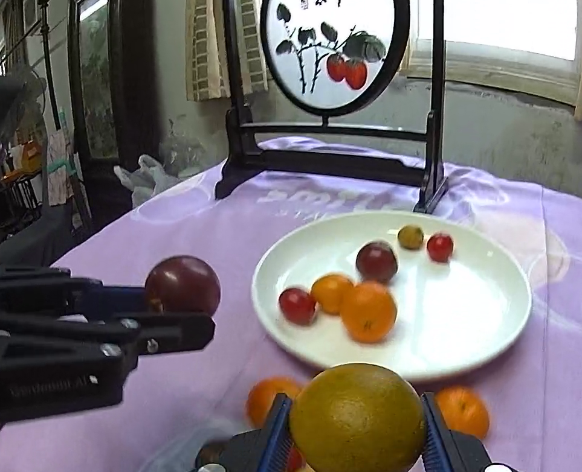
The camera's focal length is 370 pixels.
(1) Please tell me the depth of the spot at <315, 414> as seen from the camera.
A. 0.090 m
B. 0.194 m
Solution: A
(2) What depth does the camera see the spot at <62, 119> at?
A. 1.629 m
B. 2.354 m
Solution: A
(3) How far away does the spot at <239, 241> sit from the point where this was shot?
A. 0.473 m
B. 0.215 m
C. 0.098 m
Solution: A
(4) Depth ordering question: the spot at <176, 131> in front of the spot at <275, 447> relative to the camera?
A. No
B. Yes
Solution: A
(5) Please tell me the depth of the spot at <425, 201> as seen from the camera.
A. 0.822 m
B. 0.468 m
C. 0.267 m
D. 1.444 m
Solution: B
